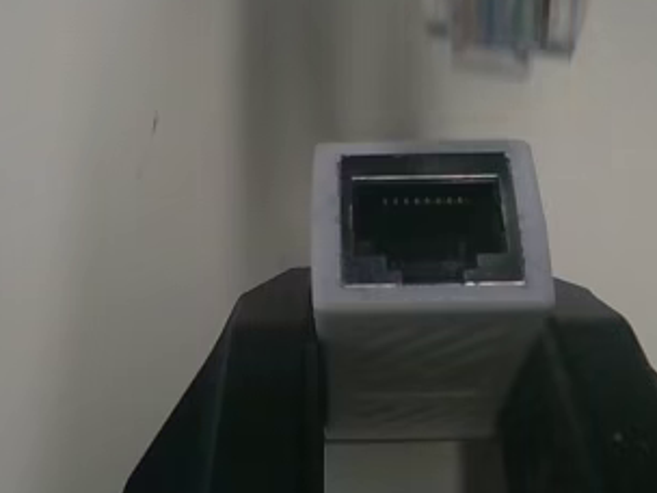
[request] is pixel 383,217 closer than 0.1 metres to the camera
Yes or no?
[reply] Yes.
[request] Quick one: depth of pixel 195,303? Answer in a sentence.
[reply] The camera is 0.110 metres from pixel 195,303.
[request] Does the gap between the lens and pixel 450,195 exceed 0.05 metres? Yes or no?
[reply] Yes.
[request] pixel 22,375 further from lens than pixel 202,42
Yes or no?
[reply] No.
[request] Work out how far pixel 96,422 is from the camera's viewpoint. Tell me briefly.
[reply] Maybe 0.104 metres.
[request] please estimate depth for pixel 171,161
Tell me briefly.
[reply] 0.120 metres or so.
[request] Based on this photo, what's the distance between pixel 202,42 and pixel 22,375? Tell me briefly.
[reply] 0.056 metres
